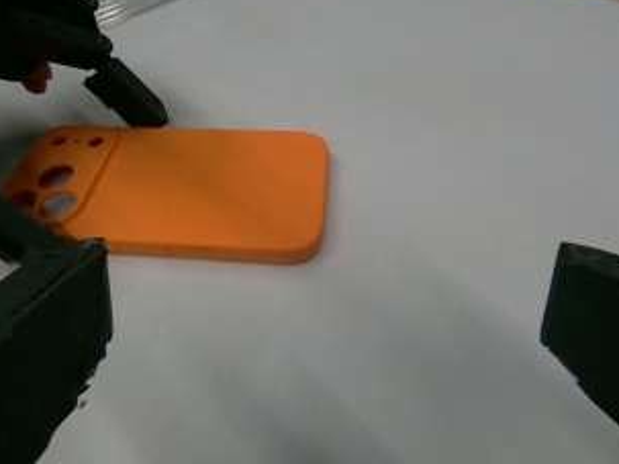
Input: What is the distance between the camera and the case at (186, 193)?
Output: 20.1 cm from the camera.
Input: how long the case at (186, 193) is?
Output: It measures roughly 15.1 cm.
